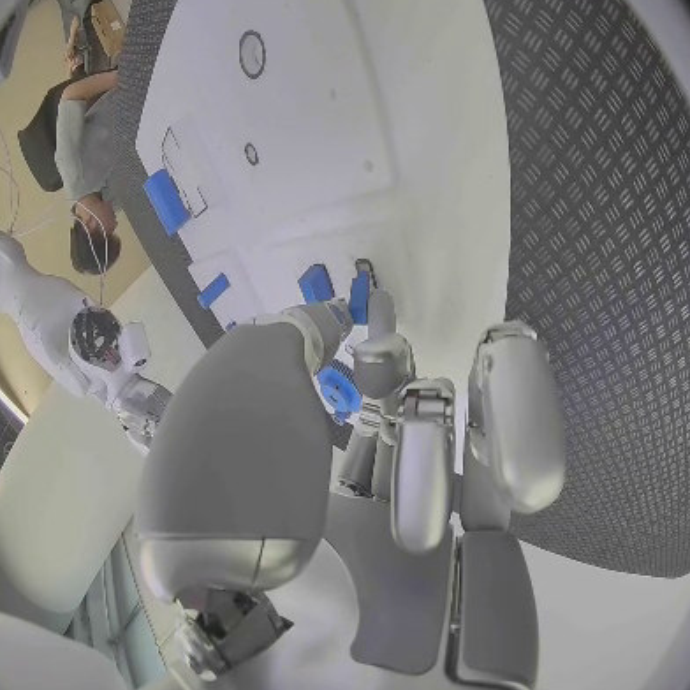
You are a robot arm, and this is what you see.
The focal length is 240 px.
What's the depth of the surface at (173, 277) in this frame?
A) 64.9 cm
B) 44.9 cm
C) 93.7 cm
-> B
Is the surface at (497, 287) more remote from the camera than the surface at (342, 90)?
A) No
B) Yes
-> B
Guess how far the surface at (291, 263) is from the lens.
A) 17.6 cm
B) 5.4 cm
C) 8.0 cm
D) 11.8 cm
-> A
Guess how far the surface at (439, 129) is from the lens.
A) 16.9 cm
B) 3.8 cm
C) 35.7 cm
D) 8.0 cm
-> D
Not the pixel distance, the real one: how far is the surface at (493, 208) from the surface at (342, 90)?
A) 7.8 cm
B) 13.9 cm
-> A
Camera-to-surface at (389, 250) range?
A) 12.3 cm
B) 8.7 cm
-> A
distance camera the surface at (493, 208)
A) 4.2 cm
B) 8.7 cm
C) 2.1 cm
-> B
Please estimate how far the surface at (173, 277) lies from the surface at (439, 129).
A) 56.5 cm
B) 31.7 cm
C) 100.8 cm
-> A
